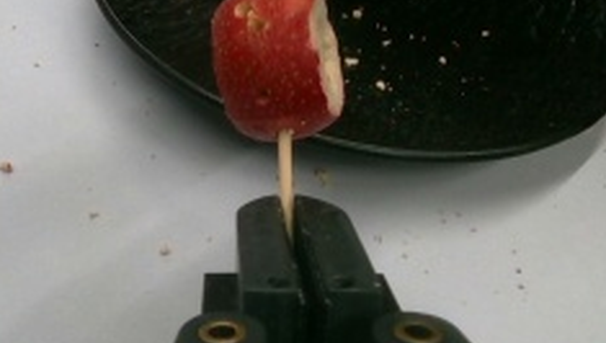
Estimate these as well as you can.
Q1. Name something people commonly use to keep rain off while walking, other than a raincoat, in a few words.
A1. An umbrella

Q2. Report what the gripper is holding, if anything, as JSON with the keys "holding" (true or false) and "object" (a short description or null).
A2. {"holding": true, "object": "thin wooden stick with a piece of red-skinned fruit on it"}

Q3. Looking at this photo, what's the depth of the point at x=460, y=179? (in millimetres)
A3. 192

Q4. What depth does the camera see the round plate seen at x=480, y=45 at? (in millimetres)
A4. 227

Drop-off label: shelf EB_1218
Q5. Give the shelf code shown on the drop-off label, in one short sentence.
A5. The shelf code is EB_1218.

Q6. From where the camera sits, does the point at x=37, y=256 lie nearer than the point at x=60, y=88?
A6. yes

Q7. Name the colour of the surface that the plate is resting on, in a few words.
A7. Light grey or white

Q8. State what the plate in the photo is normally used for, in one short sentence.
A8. A plate is normally used for serving or holding food.

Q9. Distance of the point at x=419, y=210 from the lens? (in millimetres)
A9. 180

